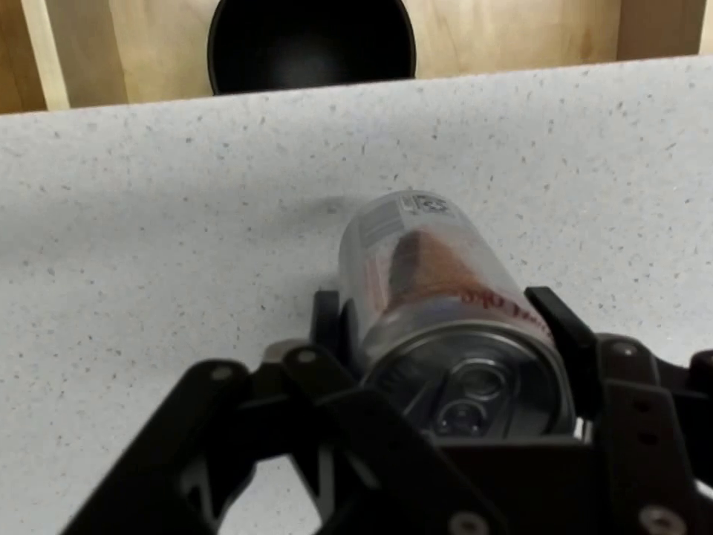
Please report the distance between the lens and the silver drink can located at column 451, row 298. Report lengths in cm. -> 13.3 centimeters
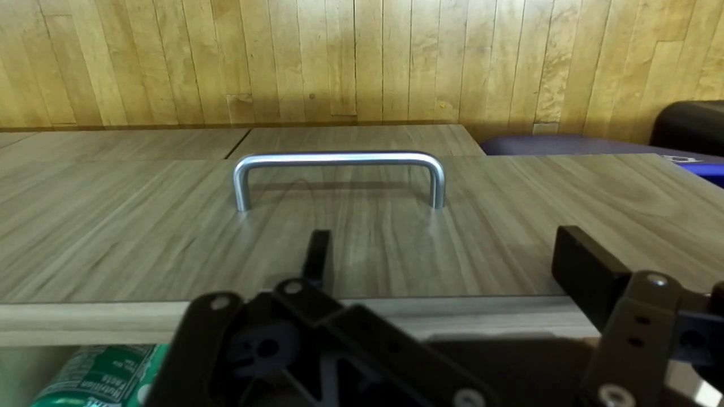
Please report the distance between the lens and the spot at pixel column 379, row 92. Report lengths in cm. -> 91.4 centimeters
